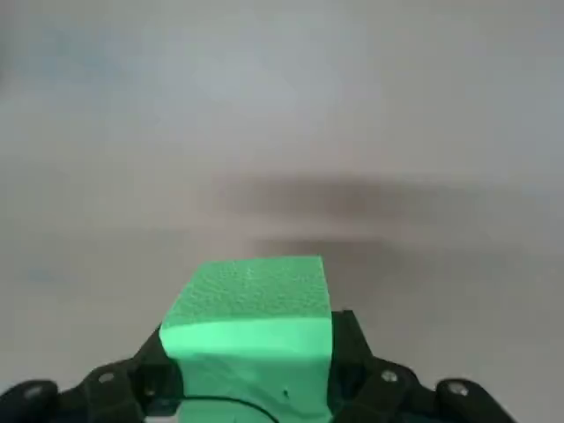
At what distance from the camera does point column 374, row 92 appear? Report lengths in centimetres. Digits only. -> 24.8
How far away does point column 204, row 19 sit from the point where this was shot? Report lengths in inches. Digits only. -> 9.6
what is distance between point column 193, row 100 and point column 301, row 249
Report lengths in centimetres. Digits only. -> 14.4
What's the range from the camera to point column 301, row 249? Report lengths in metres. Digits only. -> 0.280
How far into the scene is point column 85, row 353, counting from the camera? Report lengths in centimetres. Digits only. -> 31.7
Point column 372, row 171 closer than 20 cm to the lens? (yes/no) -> No.
